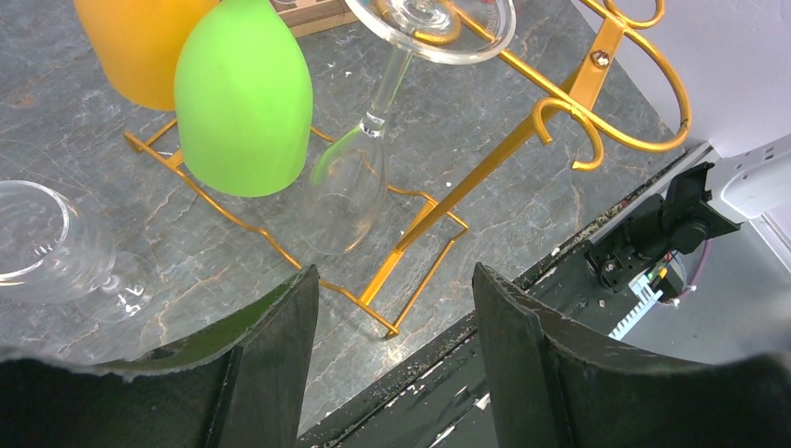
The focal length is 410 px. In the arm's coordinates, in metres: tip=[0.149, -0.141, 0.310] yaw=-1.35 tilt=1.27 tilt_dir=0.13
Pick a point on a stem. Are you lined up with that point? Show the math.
Stem: at (374, 117)
Going straight down, the gripper lands at: (315, 346)
Offset right in the picture ≈ -0.003 m
Offset up in the picture ≈ 0.094 m
Picture right, in the arm's axes = (cos(yaw), sin(yaw)) = (cos(-1.35), sin(-1.35)) = (0.219, -0.976)
Picture up, in the arm's axes = (-sin(yaw), cos(yaw)) = (0.976, 0.219)
Move = offset right × picture right + offset up × picture up = -0.003 × (0.219, -0.976) + 0.094 × (0.976, 0.219) = (0.091, 0.024) m
New position = tip + move = (0.149, -0.141) + (0.091, 0.024) = (0.240, -0.117) m
Distance to move = √(0.091² + 0.024²) = 0.094 m
Lined up (within 0.02 m)? 0.094 ≥ 0.02, so no
